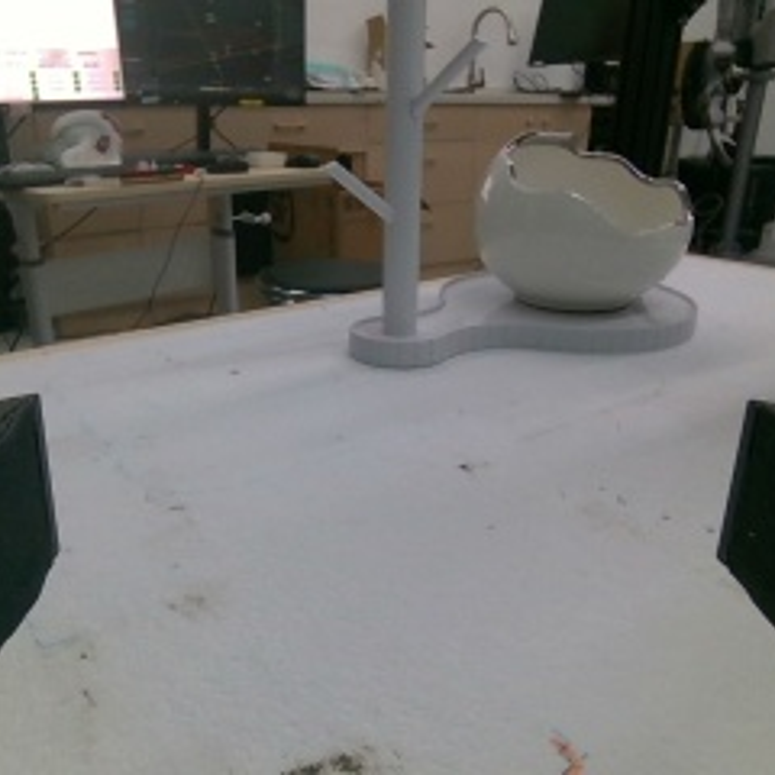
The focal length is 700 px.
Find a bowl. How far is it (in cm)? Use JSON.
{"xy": [586, 224], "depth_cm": 40.5}
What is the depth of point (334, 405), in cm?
34.7
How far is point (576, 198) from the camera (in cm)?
40.3
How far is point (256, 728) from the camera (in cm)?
16.6
